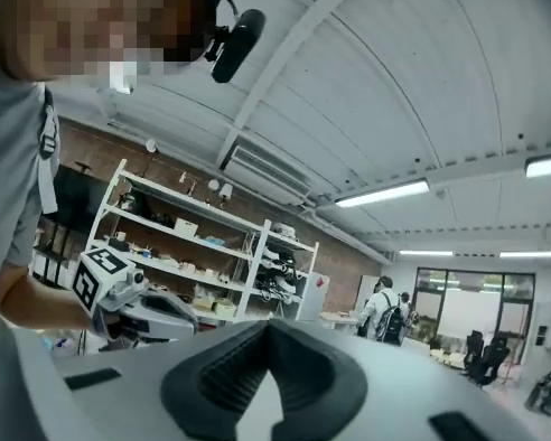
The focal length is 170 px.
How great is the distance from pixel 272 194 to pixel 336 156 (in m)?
0.853

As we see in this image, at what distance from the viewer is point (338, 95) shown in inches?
38.13

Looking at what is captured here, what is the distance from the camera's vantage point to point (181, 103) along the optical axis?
120.4cm

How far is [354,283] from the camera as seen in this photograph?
136.71 inches

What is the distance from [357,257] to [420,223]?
6.285 feet

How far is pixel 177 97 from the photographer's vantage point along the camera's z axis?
1.153 m

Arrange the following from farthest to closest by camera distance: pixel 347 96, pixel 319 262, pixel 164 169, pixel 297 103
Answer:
1. pixel 319 262
2. pixel 164 169
3. pixel 297 103
4. pixel 347 96

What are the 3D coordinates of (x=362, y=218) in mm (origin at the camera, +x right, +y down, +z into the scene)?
(1284, -41, 2343)

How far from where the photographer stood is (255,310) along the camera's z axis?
1.751 metres

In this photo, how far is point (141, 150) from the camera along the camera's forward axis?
167.7 centimetres

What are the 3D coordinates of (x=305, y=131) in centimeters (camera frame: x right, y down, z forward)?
(24.6, -74.1, 131.6)

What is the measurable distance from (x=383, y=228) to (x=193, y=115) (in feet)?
9.589

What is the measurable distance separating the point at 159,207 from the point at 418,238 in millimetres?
3838

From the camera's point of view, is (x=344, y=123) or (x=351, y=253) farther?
(x=351, y=253)

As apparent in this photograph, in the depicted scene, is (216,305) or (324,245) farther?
(324,245)

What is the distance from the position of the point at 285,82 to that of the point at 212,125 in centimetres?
78.9

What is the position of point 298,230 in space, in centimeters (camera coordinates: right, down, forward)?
(38.8, 15.8, 281.0)

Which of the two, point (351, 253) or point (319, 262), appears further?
point (351, 253)

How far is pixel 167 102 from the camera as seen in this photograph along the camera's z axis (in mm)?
1185

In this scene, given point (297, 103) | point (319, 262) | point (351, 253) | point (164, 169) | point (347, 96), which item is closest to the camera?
point (347, 96)

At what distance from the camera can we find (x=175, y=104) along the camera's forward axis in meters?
1.212

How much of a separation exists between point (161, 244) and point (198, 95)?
5.130 ft

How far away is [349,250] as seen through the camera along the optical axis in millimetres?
3592
